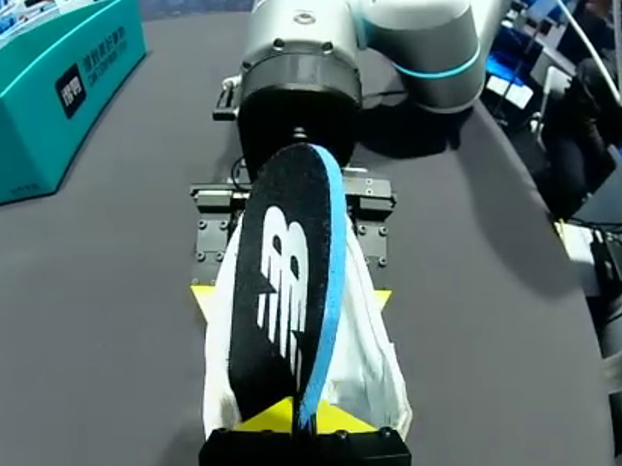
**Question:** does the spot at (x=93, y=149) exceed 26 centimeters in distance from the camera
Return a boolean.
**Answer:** True

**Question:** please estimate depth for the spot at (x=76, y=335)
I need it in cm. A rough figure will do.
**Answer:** Roughly 20 centimeters.

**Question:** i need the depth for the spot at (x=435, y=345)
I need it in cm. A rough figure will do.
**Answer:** Roughly 23 centimeters.

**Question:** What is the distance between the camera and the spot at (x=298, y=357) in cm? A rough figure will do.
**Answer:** Roughly 9 centimeters.

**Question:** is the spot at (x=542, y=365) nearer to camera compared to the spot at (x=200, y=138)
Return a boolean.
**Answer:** True

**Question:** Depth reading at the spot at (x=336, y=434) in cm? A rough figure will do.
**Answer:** Roughly 8 centimeters.

